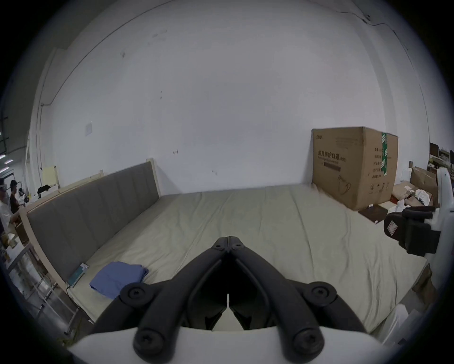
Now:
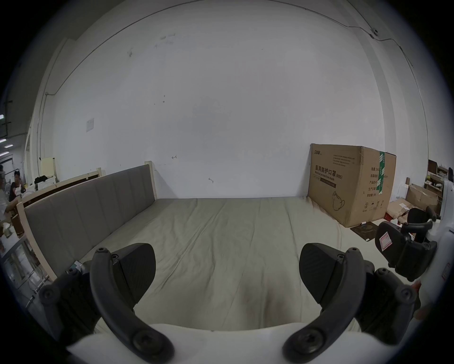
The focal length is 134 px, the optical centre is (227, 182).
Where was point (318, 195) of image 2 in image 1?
[323, 181]
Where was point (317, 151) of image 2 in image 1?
[319, 135]
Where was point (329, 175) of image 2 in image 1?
[333, 159]
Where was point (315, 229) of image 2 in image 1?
[323, 214]
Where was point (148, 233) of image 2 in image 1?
[153, 228]
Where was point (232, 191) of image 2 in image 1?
[236, 182]
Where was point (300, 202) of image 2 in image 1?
[306, 189]
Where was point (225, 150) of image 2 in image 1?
[227, 141]
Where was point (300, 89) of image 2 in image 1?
[297, 76]
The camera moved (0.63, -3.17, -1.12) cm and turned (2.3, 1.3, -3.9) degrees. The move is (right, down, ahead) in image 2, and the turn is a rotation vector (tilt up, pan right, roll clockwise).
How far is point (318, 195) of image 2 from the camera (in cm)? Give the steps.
Same point in image 1: (323, 181)
Lens distortion: too large to triangulate
Depth ≈ 97.1 cm
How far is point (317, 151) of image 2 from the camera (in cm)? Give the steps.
Same point in image 1: (319, 135)
Lens distortion: too large to triangulate
Depth ≈ 96.0 cm
